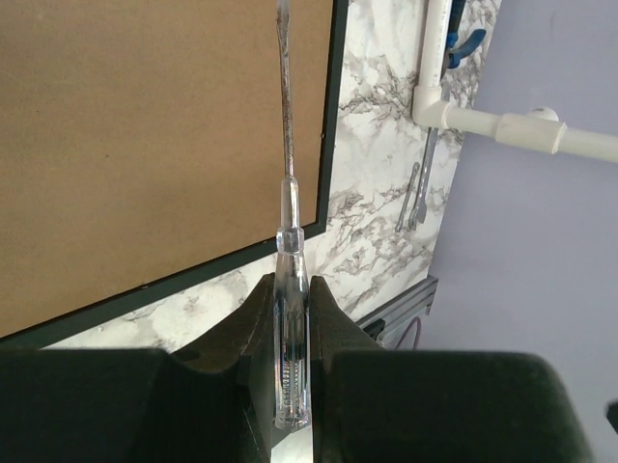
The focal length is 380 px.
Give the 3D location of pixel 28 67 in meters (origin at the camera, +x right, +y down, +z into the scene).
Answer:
(-0.139, -0.083, 0.184)

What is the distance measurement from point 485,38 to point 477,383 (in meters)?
0.700

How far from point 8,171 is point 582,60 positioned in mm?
710

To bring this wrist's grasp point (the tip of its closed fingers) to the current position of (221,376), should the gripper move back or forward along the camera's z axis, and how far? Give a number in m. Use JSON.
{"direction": "back", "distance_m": 0.106}

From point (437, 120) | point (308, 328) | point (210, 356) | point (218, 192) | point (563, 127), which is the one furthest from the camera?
point (437, 120)

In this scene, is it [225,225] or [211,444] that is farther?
[225,225]

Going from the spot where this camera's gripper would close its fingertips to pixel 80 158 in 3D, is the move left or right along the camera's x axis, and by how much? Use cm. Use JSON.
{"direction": "left", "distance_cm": 12.6}

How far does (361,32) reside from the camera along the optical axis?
371mm

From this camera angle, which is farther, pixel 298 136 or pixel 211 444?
pixel 298 136

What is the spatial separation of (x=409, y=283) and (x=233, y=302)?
17.01 inches

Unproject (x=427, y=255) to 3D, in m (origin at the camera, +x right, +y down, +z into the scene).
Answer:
(0.222, 0.037, 0.731)

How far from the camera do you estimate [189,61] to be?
0.242 meters

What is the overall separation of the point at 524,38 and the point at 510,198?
0.260 metres

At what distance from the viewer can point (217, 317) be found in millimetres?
359

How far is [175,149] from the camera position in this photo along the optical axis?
25.6cm

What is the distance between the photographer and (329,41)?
1.075 feet

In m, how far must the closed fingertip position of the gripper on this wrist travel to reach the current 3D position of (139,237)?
0.158

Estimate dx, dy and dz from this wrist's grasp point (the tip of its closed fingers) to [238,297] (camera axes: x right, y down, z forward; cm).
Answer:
(-6.5, 4.1, 22.2)

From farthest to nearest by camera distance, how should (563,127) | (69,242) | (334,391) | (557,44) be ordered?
(557,44) → (563,127) → (69,242) → (334,391)

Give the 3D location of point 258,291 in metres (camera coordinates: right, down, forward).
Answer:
(-0.017, 0.018, 0.122)

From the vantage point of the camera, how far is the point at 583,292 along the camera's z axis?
0.628 meters

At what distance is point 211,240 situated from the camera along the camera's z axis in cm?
30.7

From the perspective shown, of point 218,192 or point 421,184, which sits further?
point 421,184

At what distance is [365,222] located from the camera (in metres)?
0.507

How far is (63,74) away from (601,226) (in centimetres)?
71.0

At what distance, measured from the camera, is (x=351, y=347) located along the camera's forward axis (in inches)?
3.06
